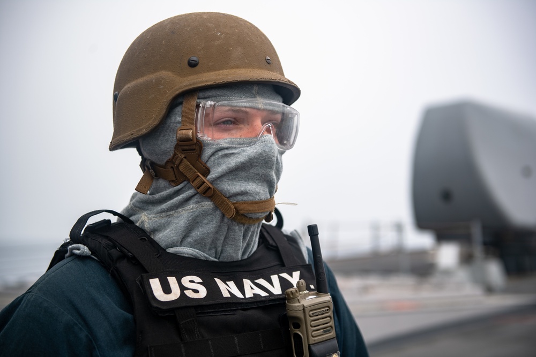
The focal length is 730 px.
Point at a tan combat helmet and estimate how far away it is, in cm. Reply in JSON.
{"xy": [183, 75], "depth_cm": 105.0}
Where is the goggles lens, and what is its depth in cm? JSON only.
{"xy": [248, 120], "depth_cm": 103.0}
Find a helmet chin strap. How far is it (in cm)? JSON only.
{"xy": [199, 172], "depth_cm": 100.9}
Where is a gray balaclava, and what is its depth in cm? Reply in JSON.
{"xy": [226, 174], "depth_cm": 100.9}
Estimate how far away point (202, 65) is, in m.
1.049
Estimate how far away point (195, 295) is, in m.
0.940
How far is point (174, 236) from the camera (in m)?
0.990
